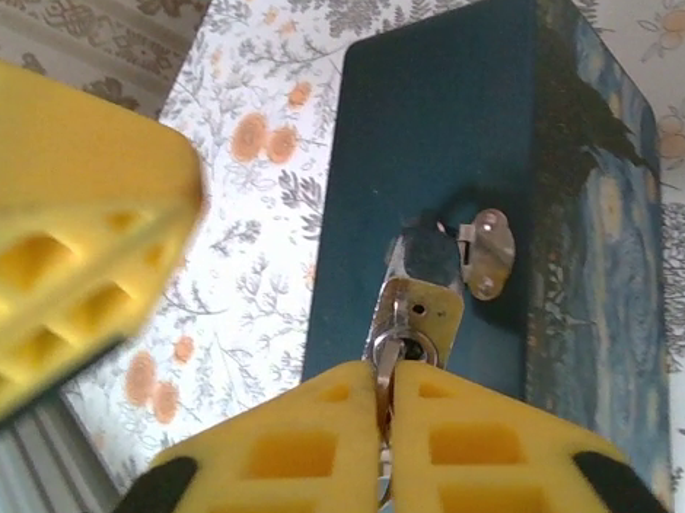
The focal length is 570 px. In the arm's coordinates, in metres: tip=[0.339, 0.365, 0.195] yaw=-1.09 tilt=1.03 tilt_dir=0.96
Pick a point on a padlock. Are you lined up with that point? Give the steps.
Padlock: pixel (413, 319)
Going straight down, the gripper lands at: (549, 402)
Gap right in the picture ≈ 0.000 m
Gap up in the picture ≈ 0.013 m
Picture right, in the arm's axes = (cos(yaw), sin(yaw)) = (cos(-1.09), sin(-1.09)) = (0.462, -0.887)
Picture up, in the arm's axes = (-sin(yaw), cos(yaw)) = (0.887, 0.462)
Move = gap right × picture right + gap up × picture up = 0.000 × (0.462, -0.887) + 0.013 × (0.887, 0.462) = (0.012, 0.006) m
Target = tip + move = (0.339, 0.365) + (0.012, 0.006) = (0.351, 0.371) m
Distance to move = √(0.012² + 0.006²) = 0.013 m
Lined up (within 0.02 m)? 0.013 < 0.02, so yes
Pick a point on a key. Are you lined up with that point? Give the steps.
Key: pixel (384, 367)
Going straight down, the gripper lands at: (549, 402)
Gap right in the picture ≈ 0.005 m (measured parallel to the ground, though from here the point appears left of the landing spot)
Gap up in the picture ≈ 0.002 m
Picture right, in the arm's axes = (cos(yaw), sin(yaw)) = (cos(-1.09), sin(-1.09)) = (0.462, -0.887)
Picture up, in the arm's axes = (-sin(yaw), cos(yaw)) = (0.887, 0.462)
Move = gap right × picture right + gap up × picture up = 0.005 × (0.462, -0.887) + 0.002 × (0.887, 0.462) = (0.004, -0.004) m
Target = tip + move = (0.339, 0.365) + (0.004, -0.004) = (0.343, 0.361) m
Distance to move = √(0.004² + (-0.004)²) = 0.006 m
Lined up (within 0.02 m)? 0.006 < 0.02, so yes
